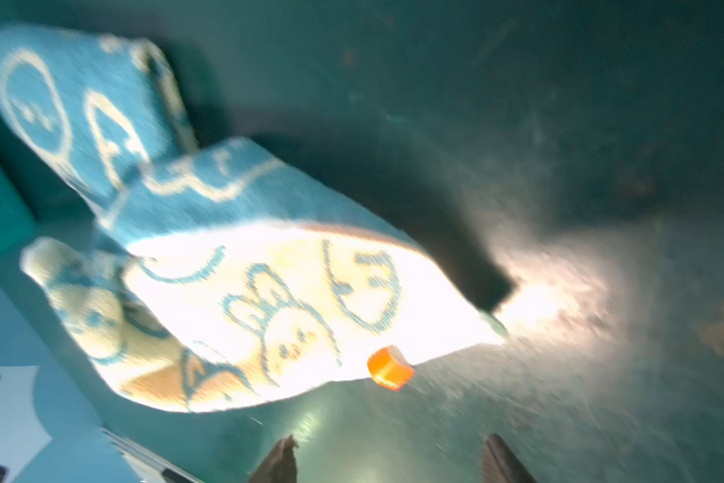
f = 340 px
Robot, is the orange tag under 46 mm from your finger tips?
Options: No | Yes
No
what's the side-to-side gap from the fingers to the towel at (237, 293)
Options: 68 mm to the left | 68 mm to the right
68 mm to the left
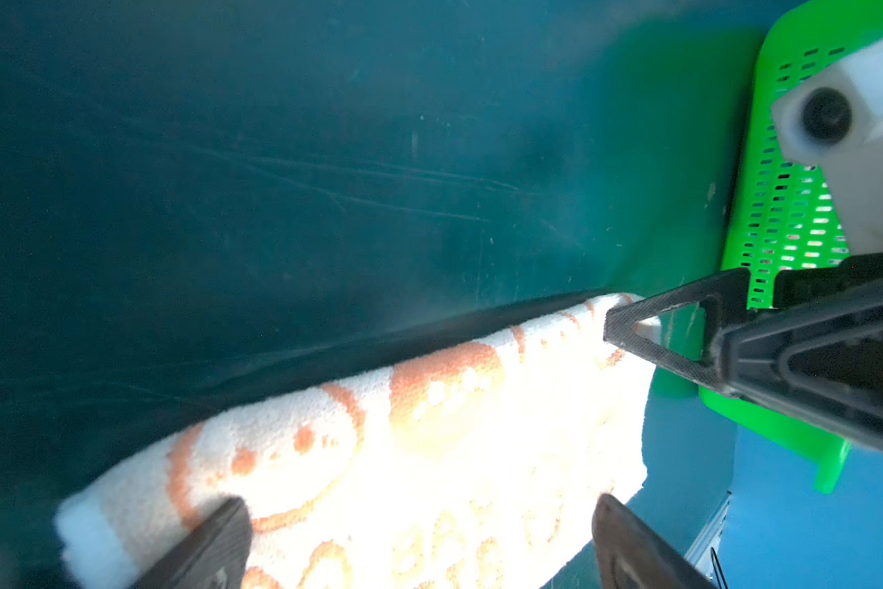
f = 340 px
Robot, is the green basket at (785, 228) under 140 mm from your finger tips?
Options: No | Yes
No
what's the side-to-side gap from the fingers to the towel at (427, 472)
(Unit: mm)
4 mm to the right
